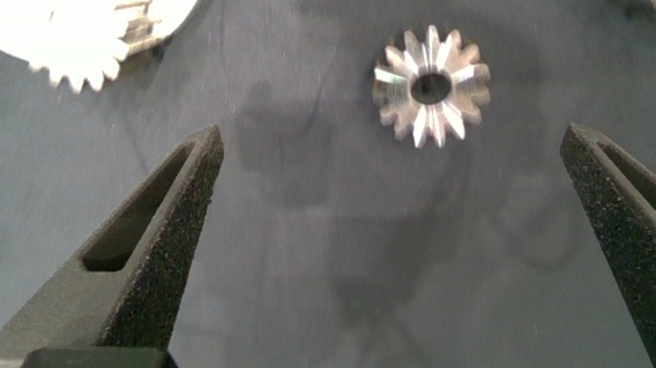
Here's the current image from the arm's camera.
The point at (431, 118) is 24mm above the tabletop.
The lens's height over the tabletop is 181mm.
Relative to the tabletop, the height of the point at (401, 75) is 25mm.
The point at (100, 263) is 119mm above the tabletop.
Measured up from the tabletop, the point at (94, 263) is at 120mm.
